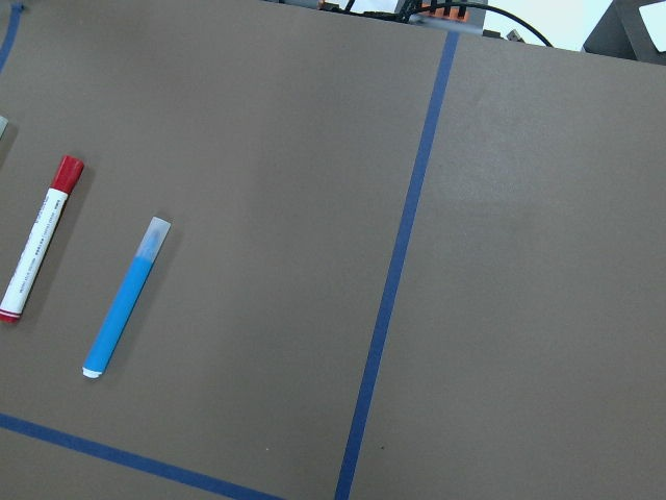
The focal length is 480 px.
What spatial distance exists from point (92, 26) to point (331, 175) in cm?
27.2

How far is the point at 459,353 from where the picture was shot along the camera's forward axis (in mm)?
359

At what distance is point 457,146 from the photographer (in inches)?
15.47

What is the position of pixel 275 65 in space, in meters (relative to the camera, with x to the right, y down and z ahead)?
(-0.051, -0.161, 0.422)

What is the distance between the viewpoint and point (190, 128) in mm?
417

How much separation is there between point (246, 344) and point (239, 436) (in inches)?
2.68

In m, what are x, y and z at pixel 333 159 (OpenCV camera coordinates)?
(0.000, -0.074, 0.400)

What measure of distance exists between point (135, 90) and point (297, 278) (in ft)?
0.744

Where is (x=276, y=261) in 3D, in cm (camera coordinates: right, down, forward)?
(-4.6, 1.1, 38.6)

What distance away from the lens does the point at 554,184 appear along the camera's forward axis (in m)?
0.380

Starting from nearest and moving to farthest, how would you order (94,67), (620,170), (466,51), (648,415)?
(648,415), (620,170), (466,51), (94,67)

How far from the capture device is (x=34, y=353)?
0.387 m

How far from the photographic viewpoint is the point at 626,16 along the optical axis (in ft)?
1.450

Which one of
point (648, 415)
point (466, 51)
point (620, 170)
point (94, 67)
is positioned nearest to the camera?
point (648, 415)

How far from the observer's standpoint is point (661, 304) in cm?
35.5

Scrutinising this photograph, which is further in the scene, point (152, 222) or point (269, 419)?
point (152, 222)

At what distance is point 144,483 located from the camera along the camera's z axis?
1.177 feet

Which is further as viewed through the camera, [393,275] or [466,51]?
[466,51]

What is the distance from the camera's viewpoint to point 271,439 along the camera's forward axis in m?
0.358

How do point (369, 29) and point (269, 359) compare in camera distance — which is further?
point (369, 29)

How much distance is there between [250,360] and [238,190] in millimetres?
140

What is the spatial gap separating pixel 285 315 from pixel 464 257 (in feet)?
0.481

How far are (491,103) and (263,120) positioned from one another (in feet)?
0.629
